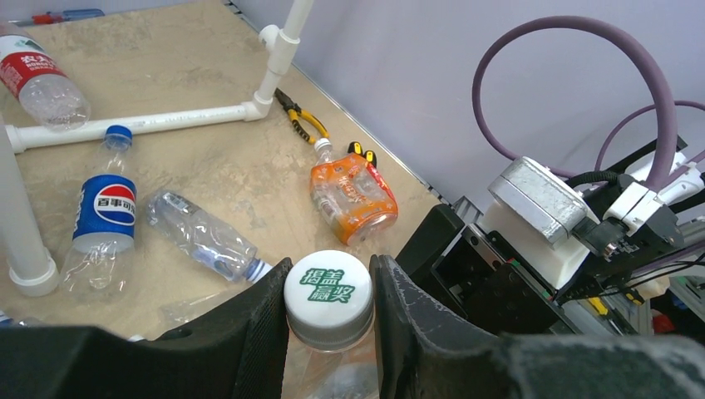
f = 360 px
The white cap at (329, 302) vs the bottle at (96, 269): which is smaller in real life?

The white cap.

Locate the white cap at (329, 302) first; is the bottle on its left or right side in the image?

Left.

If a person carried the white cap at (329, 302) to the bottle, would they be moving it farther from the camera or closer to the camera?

Farther.

